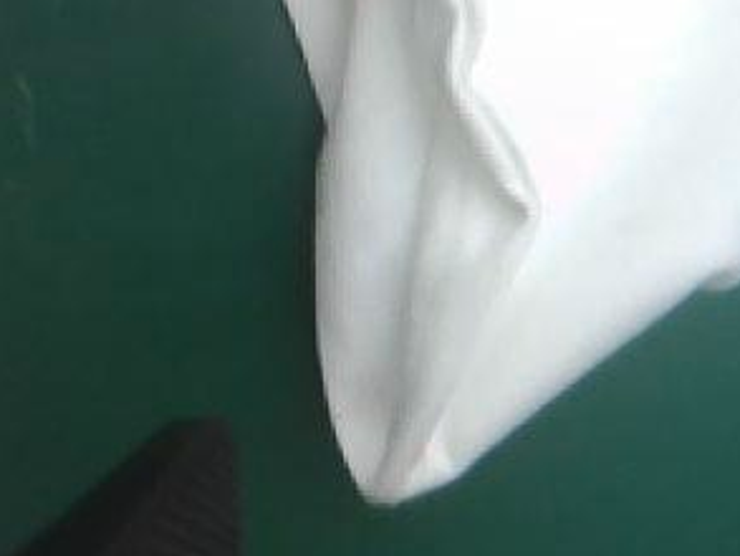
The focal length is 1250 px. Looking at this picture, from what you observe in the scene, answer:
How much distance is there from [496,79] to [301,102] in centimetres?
3.4

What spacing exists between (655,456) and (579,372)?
26mm

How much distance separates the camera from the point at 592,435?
23.2cm

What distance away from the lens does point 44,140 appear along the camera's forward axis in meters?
0.21

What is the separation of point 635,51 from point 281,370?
84mm

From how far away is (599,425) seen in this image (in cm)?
23.2

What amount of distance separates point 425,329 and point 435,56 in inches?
1.81

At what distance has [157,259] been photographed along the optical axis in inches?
8.44

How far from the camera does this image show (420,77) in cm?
20.9

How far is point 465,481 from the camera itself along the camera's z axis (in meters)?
0.23

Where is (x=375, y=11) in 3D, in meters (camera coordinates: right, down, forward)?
(0.001, -0.045, 0.207)

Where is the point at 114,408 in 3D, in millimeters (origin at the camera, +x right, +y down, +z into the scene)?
(-42, 22, 219)

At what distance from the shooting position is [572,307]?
22.0 cm

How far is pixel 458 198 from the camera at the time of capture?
21.0 centimetres

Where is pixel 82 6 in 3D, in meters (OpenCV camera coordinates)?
(-0.046, -0.044, 0.204)

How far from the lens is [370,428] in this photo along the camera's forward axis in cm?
21.4

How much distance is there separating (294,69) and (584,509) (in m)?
0.10

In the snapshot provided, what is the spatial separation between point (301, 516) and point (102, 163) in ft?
0.23
